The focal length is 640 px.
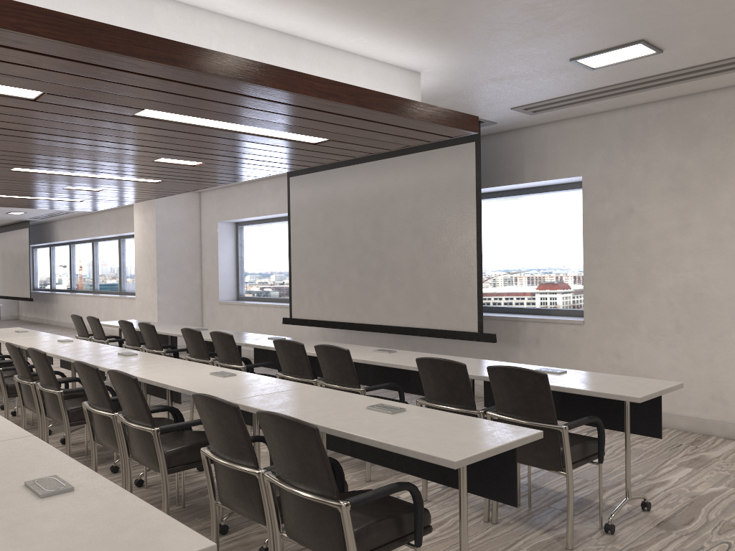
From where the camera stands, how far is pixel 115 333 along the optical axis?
578 inches

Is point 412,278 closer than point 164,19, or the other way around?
point 164,19

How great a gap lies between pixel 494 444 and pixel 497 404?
1129 mm

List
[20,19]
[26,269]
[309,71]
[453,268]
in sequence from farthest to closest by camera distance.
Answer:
[26,269] → [453,268] → [309,71] → [20,19]

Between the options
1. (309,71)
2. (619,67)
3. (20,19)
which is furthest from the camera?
(619,67)

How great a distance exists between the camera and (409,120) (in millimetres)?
4294

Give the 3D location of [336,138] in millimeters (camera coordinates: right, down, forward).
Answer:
(-233, -1050, 4855)

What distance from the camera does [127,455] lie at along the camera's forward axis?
3699 mm

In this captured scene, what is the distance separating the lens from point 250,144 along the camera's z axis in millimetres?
5042

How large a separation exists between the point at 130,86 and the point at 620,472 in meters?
4.03

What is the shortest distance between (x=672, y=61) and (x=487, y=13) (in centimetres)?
176

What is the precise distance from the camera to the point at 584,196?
6239mm

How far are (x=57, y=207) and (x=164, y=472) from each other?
7551 millimetres

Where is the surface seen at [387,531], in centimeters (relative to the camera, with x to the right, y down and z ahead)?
(8, 99, 246)

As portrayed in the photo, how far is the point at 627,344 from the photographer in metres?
5.95

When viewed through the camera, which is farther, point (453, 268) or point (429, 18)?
point (453, 268)

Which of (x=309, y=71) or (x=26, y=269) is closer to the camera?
(x=309, y=71)

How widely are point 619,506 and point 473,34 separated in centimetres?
294

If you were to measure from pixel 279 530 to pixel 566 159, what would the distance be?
16.3 feet

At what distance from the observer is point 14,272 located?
18491mm

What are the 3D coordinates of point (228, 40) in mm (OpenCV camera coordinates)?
(-797, -1350, 3653)

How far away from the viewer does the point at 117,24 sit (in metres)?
3.21

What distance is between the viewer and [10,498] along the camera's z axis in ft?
6.37
